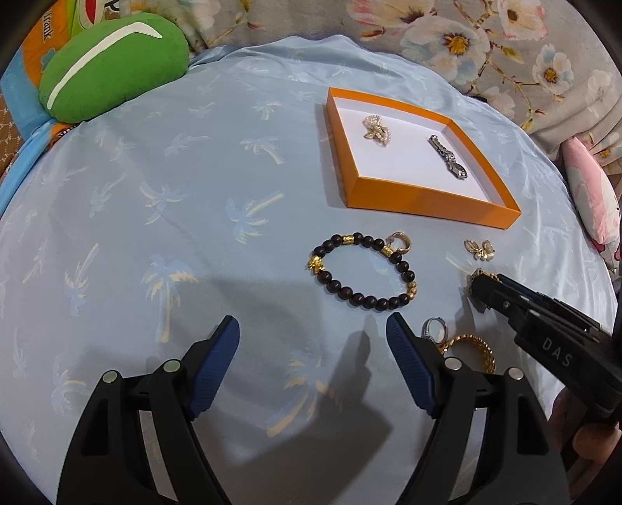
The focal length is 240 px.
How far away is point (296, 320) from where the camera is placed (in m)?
0.132

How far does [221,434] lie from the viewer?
0.091 m

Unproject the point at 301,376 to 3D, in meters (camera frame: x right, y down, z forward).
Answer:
(-0.005, 0.066, 0.115)

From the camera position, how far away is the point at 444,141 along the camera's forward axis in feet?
0.973

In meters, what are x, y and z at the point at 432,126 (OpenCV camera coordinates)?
(0.195, -0.201, 0.308)

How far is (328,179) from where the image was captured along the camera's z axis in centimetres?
20.1

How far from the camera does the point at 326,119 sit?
0.269 m

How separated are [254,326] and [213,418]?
0.059 meters

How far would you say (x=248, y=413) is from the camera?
10.0cm

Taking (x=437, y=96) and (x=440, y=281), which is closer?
(x=440, y=281)

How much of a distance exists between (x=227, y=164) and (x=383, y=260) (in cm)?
15.5

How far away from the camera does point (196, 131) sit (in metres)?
0.223

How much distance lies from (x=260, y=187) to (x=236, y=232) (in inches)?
1.90

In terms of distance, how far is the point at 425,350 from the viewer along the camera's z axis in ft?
0.264

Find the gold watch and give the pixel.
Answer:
(477, 272)

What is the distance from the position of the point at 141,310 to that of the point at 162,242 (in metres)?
0.051

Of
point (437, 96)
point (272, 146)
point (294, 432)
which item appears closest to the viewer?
point (294, 432)

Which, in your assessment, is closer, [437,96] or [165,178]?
[165,178]
